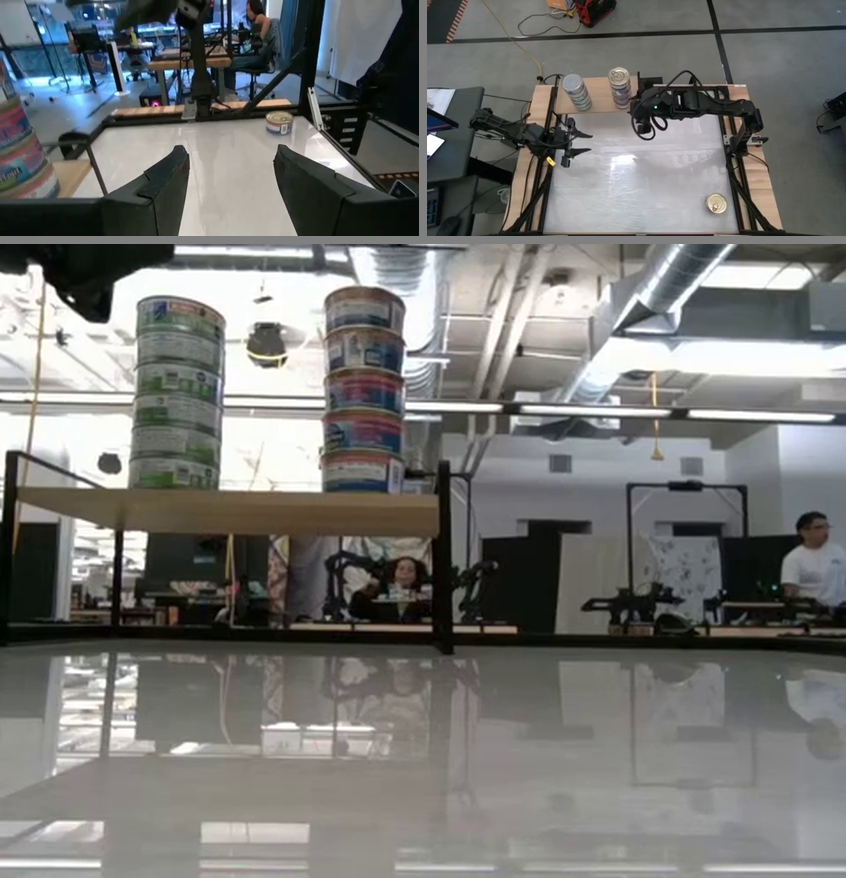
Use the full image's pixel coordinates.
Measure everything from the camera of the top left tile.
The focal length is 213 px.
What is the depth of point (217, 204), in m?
0.424
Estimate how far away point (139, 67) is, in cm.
376.9
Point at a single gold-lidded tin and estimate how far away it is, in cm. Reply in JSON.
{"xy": [279, 123], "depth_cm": 64.0}
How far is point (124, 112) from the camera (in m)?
0.881
